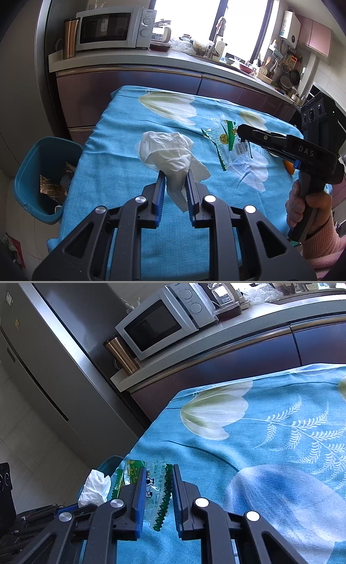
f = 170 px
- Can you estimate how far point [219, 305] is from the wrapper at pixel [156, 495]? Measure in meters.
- Roughly 1.026 m in a straight line.
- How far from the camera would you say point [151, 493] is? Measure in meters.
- Depth: 0.117 m.
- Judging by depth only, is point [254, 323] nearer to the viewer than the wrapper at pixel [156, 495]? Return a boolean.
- False
